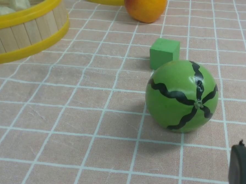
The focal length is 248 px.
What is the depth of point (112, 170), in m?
0.245
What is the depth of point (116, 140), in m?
0.273
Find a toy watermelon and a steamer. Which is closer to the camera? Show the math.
Toy watermelon: at (181, 96), depth: about 23.0 cm
Steamer: at (19, 30), depth: about 36.9 cm
Depths: 23.0 < 36.9
Answer: toy watermelon
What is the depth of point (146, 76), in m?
0.363
